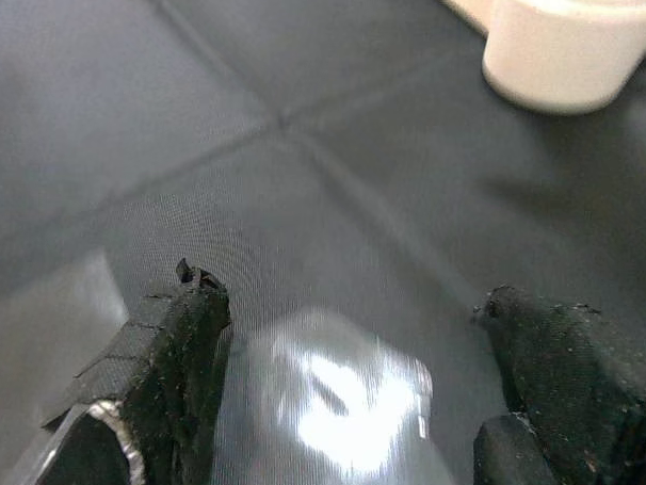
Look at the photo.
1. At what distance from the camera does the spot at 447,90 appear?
0.196 metres
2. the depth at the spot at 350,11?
0.236 metres
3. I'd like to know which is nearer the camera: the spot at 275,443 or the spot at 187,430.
the spot at 187,430
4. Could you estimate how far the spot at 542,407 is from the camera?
0.080 metres
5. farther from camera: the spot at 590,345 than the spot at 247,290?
nope
